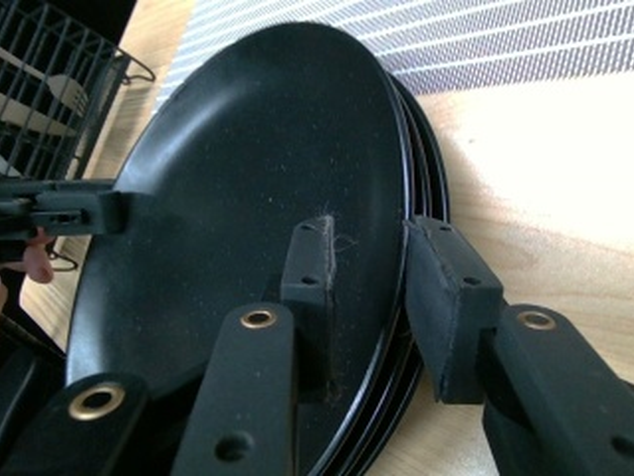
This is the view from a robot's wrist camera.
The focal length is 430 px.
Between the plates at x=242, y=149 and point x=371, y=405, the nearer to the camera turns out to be point x=371, y=405.
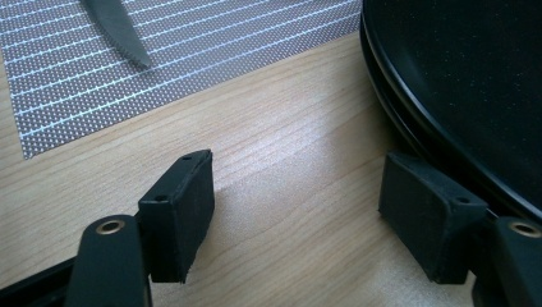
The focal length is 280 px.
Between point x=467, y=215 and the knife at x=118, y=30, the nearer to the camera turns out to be point x=467, y=215.
